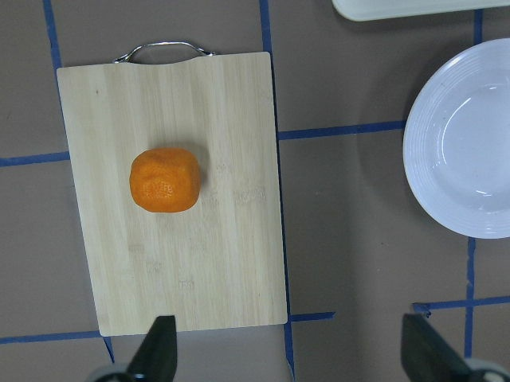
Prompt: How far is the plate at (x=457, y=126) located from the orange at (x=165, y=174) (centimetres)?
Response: 33.8 centimetres

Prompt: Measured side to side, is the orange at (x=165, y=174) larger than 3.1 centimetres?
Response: yes

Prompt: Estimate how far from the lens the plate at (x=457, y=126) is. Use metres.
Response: 0.431 metres

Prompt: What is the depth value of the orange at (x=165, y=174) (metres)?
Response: 0.376 metres

